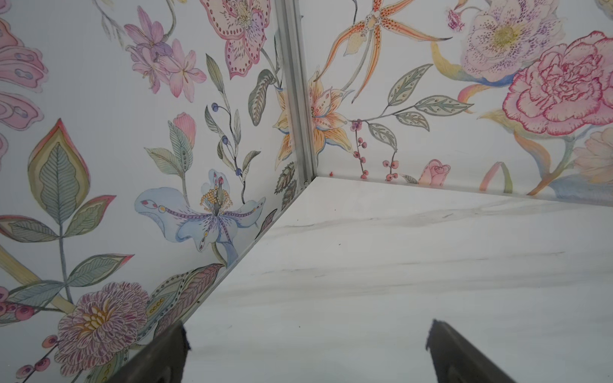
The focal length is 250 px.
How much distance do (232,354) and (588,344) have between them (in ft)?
1.082

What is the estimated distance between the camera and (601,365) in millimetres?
208

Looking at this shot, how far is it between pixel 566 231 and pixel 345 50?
17.19 inches

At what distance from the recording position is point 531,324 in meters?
0.243

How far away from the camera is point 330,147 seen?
1.942 feet

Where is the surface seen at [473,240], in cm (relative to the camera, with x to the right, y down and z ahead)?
(23.2, 6.4, 35.1)

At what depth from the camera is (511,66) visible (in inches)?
15.26

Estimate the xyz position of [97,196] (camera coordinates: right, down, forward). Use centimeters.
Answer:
(-21.6, 0.5, 26.3)

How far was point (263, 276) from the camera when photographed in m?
0.342

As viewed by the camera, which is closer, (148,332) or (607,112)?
(148,332)

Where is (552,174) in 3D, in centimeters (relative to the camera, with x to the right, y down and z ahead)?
(41.4, -2.7, 42.3)

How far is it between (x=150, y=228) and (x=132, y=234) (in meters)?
0.021

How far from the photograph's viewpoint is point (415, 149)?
1.667ft

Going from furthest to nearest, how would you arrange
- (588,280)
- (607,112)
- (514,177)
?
(514,177), (607,112), (588,280)

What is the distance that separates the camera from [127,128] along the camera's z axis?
28.3cm

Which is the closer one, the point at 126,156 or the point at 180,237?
the point at 126,156

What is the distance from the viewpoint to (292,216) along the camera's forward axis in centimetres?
45.8

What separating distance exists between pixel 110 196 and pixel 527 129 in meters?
0.597

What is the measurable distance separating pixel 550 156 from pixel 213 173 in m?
0.547

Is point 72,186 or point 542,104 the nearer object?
point 72,186

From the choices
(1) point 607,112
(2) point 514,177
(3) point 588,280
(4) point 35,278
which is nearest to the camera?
(4) point 35,278

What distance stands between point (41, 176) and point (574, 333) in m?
0.501

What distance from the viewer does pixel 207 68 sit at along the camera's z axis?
1.193ft
